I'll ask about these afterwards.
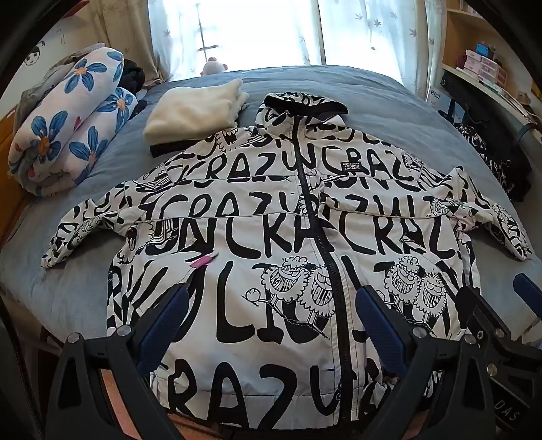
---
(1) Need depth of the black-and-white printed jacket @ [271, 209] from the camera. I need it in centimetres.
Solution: 35.3
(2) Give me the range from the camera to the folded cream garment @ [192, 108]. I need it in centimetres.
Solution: 49.4
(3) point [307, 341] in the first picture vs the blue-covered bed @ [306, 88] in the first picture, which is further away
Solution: blue-covered bed @ [306, 88] in the first picture
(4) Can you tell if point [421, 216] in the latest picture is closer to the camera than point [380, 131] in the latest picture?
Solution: yes
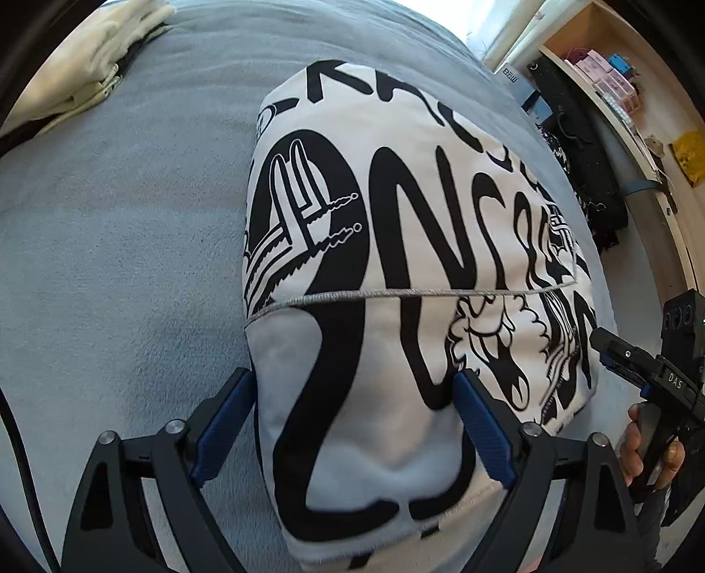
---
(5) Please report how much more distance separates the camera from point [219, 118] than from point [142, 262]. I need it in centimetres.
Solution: 4.5
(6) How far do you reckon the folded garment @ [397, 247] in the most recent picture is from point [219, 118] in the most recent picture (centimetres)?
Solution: 18.8
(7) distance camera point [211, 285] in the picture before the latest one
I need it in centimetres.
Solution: 24.2
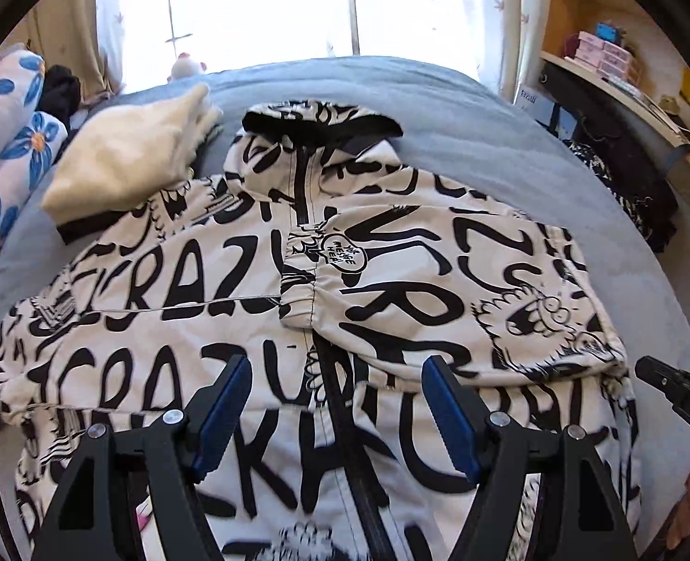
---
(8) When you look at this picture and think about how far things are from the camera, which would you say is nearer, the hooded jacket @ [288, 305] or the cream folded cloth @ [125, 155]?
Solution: hooded jacket
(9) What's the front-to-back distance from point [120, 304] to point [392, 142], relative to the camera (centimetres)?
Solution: 20.9
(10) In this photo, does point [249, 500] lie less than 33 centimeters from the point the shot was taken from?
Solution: yes
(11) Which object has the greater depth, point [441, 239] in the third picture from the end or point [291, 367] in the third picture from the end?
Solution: point [441, 239] in the third picture from the end
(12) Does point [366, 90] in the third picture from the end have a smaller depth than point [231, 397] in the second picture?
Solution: no
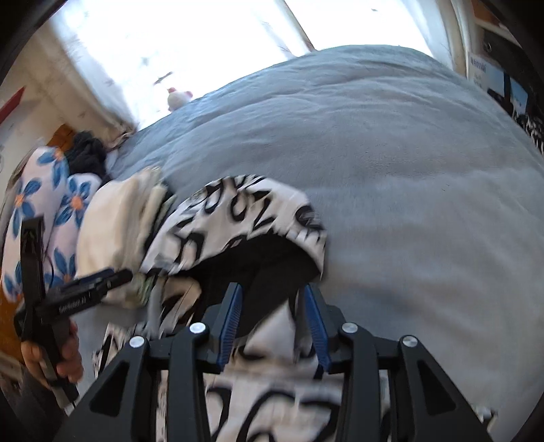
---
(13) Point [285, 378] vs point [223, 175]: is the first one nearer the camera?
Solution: yes
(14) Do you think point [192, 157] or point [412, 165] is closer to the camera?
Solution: point [412, 165]
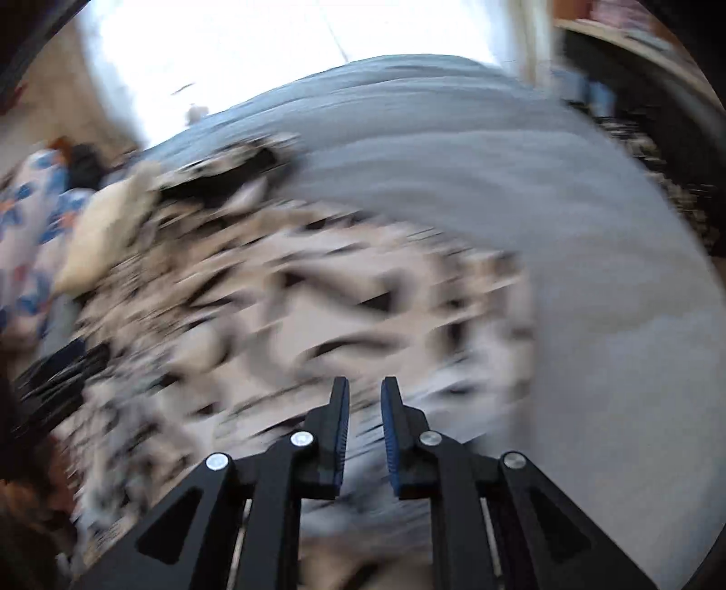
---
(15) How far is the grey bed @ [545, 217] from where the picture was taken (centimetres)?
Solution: 22.2
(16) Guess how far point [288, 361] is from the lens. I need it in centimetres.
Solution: 19.4
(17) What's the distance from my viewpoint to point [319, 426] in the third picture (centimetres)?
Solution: 18.8
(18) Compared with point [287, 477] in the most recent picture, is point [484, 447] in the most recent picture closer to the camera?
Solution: no
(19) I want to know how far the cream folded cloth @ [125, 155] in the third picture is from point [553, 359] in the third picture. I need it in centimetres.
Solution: 58.0
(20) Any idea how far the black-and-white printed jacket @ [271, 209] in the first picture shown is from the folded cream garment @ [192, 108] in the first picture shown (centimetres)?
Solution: 41.3
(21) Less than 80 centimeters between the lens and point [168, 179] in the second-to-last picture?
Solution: yes
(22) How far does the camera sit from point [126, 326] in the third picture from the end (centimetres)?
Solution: 21.9
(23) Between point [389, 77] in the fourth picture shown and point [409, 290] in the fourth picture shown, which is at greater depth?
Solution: point [389, 77] in the fourth picture shown
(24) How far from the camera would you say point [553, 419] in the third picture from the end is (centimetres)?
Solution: 17.8
